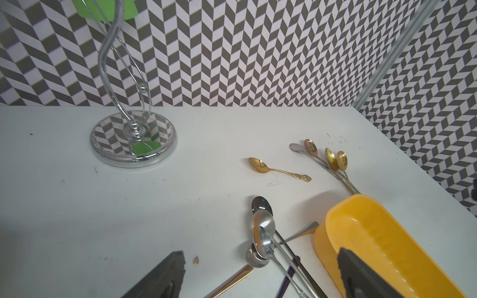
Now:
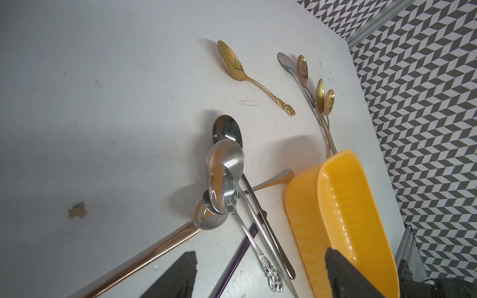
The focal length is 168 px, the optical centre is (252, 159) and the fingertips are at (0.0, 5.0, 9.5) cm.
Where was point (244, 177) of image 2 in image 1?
[277, 232]
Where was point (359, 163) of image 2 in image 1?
[376, 203]
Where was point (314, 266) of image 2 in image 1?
out of view
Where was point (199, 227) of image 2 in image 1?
[252, 267]
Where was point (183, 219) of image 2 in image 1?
[242, 264]
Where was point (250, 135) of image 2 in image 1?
[278, 204]
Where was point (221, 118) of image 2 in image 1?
[255, 198]
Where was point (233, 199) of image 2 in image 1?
[270, 247]
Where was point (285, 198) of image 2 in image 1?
[314, 244]
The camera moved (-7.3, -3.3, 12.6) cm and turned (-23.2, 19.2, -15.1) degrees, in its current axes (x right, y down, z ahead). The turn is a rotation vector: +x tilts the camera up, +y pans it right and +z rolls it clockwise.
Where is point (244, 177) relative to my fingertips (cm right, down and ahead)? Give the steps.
In image 1: (277, 232)
Lens distortion: small
With the camera's turn undone = (277, 232) rotated by (23.2, -19.2, 15.1) degrees = (210, 157)
Disparity in x = 210 − 244 = -34 px
Pixels from centre = 210 − 252 = -42 px
Depth = (focal length × move right − pixels from centre × move ahead) / disparity = (168 × (-7.3) − (-42) × 12.6) / (-34) = (-1226.4 − (-529.2)) / (-34) = -697.2 / (-34) = 20.5 cm
Right of the camera ≈ -1.1 cm
Down from the camera ≈ 2.0 cm
From the fingertips = (right, down, depth) − fingertips = (-1.1, 2.0, 20.5) − (0.0, 5.0, 9.5) = (-1.1, -3.0, 11.0) cm
Between the fingers? no
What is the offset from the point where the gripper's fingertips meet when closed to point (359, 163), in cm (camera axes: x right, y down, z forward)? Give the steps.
In image 1: (376, 203)
Lens distortion: small
With the camera's turn undone = (376, 203) rotated by (23.2, -19.2, 15.1) degrees = (297, 151)
Disparity in x = 297 − 359 = -62 px
Pixels from centre = 297 − 252 = 45 px
Depth = (focal length × move right − pixels from centre × move ahead) / disparity = (168 × (-7.3) − 45 × 12.6) / (-62) = (-1226.4 − 567) / (-62) = -1793.4 / (-62) = 28.9 cm
Right of the camera ≈ 18.1 cm
Down from the camera ≈ 0.4 cm
From the fingertips = (right, down, depth) − fingertips = (18.1, 0.4, 28.9) − (0.0, 5.0, 9.5) = (18.1, -4.6, 19.4) cm
Between the fingers? no
